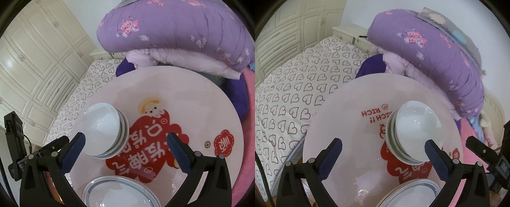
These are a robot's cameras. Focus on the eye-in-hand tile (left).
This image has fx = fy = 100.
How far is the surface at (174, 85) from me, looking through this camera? I'd say 27.6 cm.
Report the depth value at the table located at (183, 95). Roughly 24.8 cm.
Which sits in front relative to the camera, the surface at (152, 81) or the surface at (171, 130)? That would be the surface at (171, 130).
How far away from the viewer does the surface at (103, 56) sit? It's roughly 129.4 cm from the lens.
